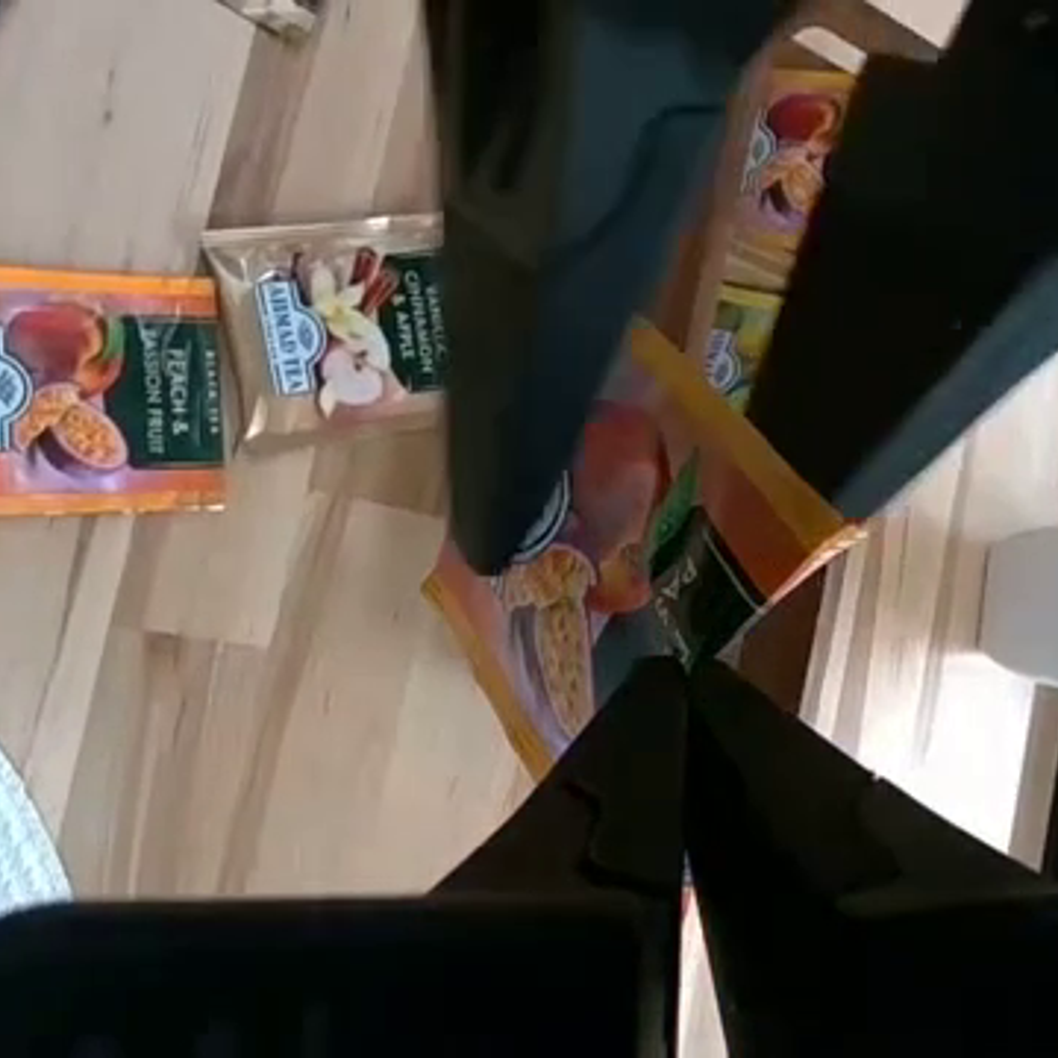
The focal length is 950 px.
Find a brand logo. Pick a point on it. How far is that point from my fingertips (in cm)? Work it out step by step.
Where the fingertips would meet: at (694, 691), depth ≈ 10.9 cm
Brand logo: at (295, 327), depth ≈ 27.9 cm
Forward = object depth − fingertip depth = 27.9 − 10.9 = 17.0 cm
Right of the fingertips ≈ -10.1 cm
Down from the fingertips ≈ -7.8 cm
Total distance = √(forward² + right² + down²) = √(17.0² + (-10.1)² + (-7.8)²) = 21.3 cm
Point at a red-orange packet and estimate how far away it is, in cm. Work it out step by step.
Position in the image: (66, 412)
Edges: (55, 270), (61, 511)
Span in the image = √((61 − 55)² + (511 − 270)²) = 241 px
Actual span ≈ 6.4 cm
Distance from the camera = focal length × actual span ÷ span in the image = 950 × 6.4 ÷ 241 = 25.2 cm
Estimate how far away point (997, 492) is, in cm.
42.5
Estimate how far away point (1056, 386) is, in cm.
44.0
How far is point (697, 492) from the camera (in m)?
0.109
